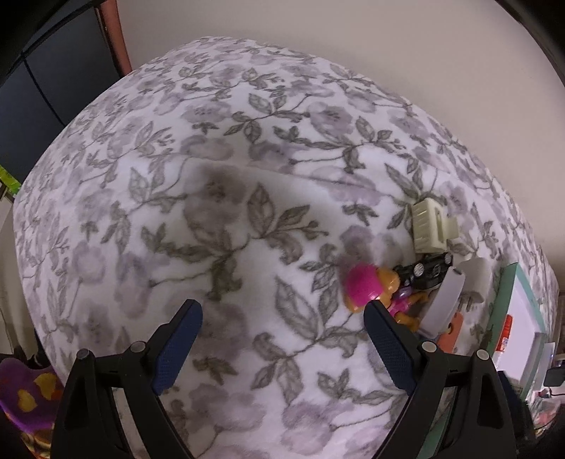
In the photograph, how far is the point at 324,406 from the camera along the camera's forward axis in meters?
0.14

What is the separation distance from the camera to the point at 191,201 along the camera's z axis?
0.649 ft

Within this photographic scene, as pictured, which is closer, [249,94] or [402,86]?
[249,94]

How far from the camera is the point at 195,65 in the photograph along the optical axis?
303mm

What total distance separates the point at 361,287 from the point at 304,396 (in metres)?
0.10

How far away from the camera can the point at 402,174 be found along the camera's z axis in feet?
0.74

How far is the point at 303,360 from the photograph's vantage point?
0.518 feet

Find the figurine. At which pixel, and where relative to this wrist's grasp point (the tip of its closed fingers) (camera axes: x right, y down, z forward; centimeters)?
[367, 286], offset (6.3, -0.3, 1.6)

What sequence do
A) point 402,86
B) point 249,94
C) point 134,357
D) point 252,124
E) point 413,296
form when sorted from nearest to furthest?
point 134,357 → point 413,296 → point 252,124 → point 249,94 → point 402,86

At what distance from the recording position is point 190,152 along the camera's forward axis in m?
0.22

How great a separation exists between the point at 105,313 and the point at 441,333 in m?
0.33

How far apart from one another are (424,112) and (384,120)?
130mm

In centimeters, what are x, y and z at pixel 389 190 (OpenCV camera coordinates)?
(12.0, -5.8, 21.6)

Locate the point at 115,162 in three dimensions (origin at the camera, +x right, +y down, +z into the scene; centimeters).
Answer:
(-22.3, -10.8, 21.4)

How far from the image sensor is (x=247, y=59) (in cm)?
30.8

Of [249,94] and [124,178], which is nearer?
[124,178]

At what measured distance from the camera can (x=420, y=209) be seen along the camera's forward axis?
0.19 meters

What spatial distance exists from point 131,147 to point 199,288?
22.1 centimetres
